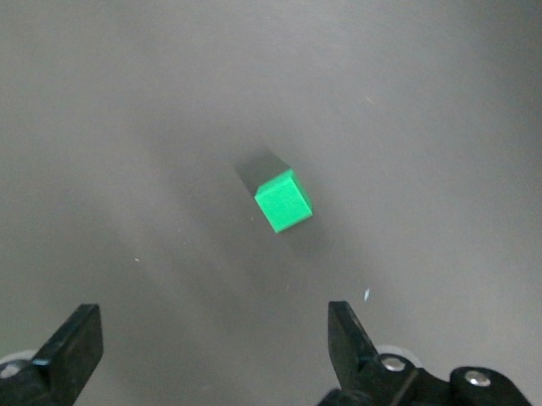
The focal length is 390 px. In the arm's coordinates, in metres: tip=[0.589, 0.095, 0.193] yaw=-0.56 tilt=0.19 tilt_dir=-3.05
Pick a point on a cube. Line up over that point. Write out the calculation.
Cube: at (283, 201)
Going straight down, the gripper lands at: (262, 205)
Error right in the picture ≈ 0.020 m
Error up in the picture ≈ 0.013 m
Picture right, in the arm's axes = (cos(yaw), sin(yaw)) = (cos(-0.56), sin(-0.56)) = (0.847, -0.531)
Picture up, in the arm's axes = (-sin(yaw), cos(yaw)) = (0.531, 0.847)
Move = error right × picture right + error up × picture up = 0.020 × (0.847, -0.531) + 0.013 × (0.531, 0.847) = (0.024, 0.000) m
Goal = tip + move = (0.589, 0.095) + (0.024, 0.000) = (0.613, 0.095) m
Length of the move = √(0.024² + 0.000²) = 0.024 m
Lined up already (within 0.02 m)? 0.024 ≥ 0.02, so no
